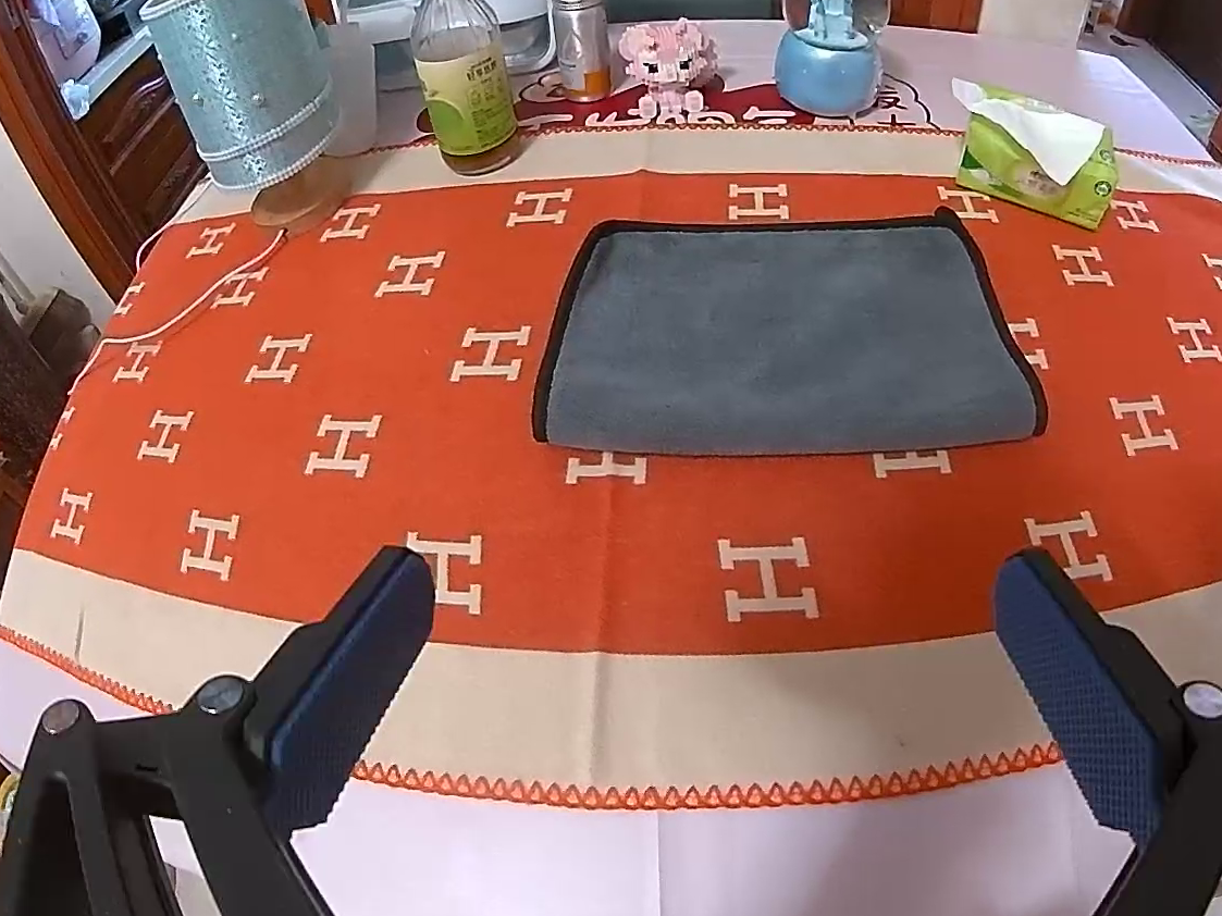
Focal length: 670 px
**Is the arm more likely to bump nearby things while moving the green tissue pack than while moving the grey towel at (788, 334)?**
No.

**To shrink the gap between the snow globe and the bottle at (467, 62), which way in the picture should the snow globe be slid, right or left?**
Left.

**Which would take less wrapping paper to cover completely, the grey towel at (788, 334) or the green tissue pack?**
The green tissue pack.

